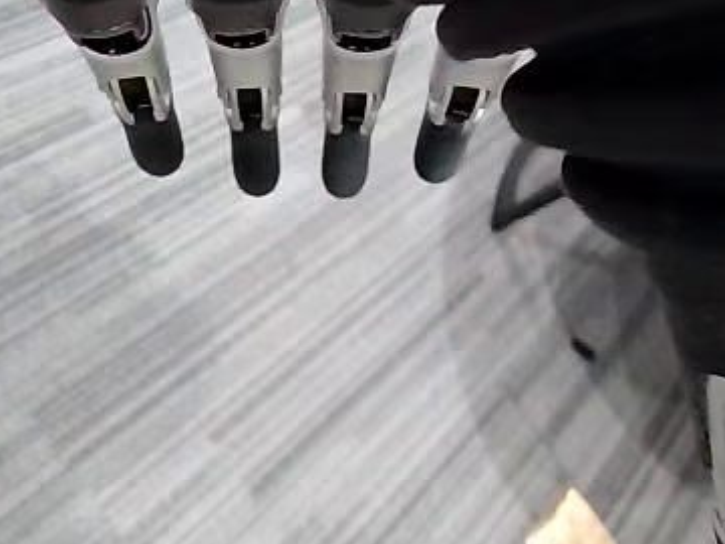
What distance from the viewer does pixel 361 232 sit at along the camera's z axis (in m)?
0.746

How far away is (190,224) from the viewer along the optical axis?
63.9 cm

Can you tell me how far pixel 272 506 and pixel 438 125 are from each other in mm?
510

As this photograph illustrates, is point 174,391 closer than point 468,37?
No

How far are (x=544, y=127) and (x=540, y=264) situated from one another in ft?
2.760

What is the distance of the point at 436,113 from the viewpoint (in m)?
0.162

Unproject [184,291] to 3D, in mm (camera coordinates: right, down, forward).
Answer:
(-183, 20, 612)

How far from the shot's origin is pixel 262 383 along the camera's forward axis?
0.620m

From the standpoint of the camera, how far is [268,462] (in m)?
0.595

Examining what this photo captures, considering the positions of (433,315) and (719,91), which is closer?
(719,91)

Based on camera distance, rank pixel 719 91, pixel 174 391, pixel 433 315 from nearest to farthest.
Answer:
1. pixel 719 91
2. pixel 174 391
3. pixel 433 315

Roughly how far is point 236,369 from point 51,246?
21.3 cm

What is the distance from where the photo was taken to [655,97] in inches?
2.62

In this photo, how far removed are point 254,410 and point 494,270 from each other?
39.3 centimetres

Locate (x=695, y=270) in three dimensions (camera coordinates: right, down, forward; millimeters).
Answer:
(40, 0, 77)

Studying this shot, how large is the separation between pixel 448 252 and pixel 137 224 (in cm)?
39.0

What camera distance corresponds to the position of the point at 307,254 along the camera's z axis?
697 millimetres

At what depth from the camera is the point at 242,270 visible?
2.134 feet

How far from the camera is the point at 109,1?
95 mm

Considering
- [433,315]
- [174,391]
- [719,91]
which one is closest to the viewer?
[719,91]

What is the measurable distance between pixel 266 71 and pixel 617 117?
10.0 centimetres

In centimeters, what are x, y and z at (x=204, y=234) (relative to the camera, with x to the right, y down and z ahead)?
(-16.9, -3.9, 64.3)

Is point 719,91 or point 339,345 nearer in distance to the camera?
point 719,91
